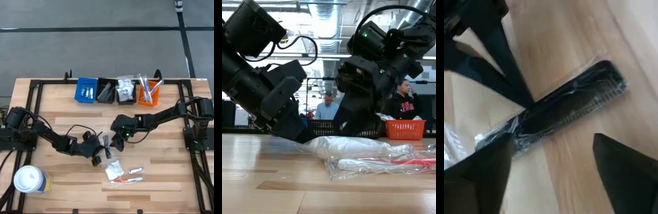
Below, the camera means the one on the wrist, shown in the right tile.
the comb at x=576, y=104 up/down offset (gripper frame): 0.015 m up
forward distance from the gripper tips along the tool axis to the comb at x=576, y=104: 0.019 m
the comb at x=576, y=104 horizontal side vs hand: right
